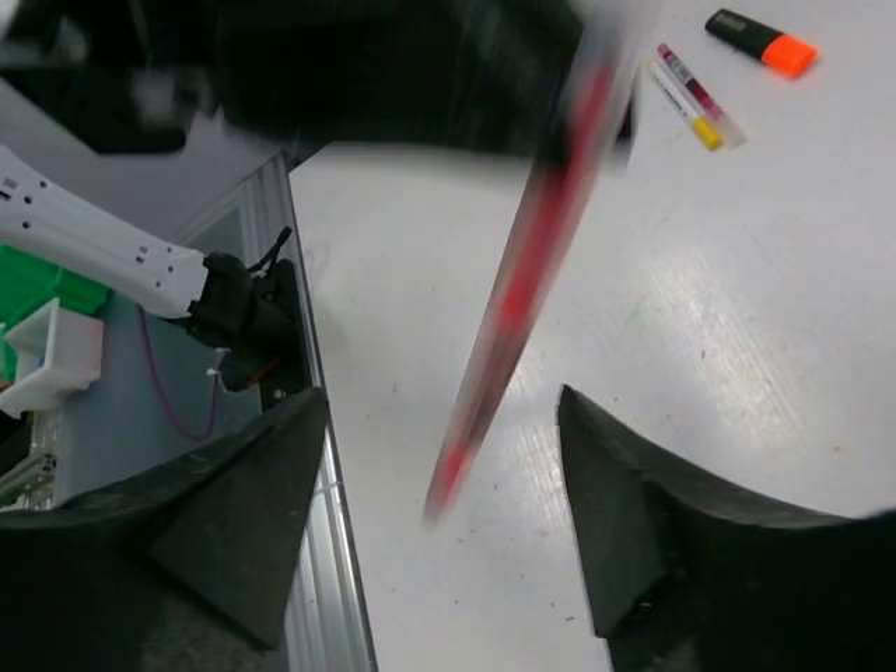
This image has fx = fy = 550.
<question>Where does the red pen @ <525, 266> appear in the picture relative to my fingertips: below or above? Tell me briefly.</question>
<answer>In the picture, the red pen @ <525, 266> is above the fingertips.</answer>
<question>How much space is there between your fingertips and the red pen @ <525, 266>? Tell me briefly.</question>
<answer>The distance from the fingertips to the red pen @ <525, 266> is 0.068 m.</answer>
